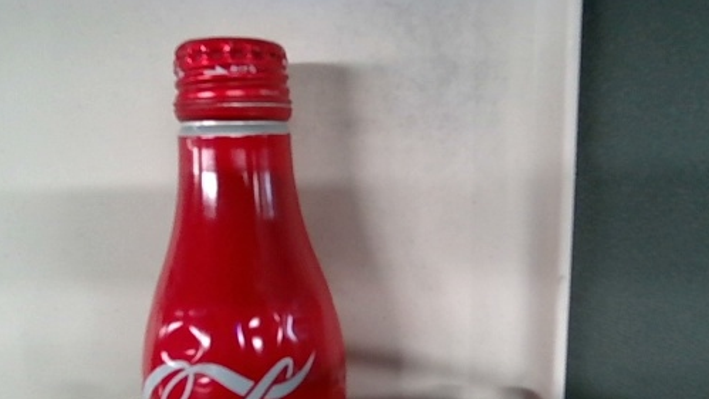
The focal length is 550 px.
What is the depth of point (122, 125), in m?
0.18
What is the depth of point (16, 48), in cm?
18.4
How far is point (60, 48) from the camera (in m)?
0.18
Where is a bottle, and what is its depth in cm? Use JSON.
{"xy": [245, 352], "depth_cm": 11.9}
